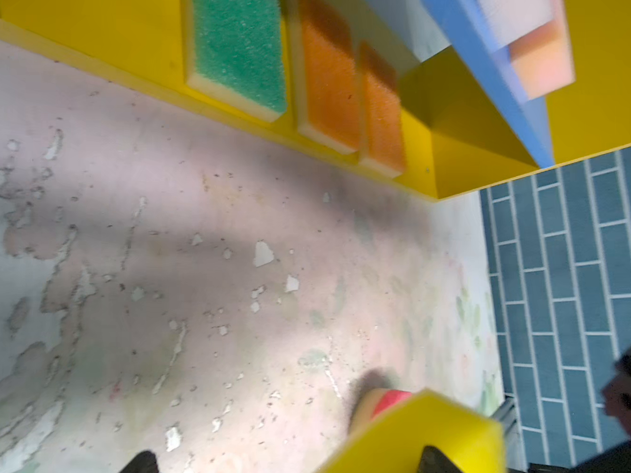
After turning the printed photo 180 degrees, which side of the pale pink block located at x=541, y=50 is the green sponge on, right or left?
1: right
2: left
1
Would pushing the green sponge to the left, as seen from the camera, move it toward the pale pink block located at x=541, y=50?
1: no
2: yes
1
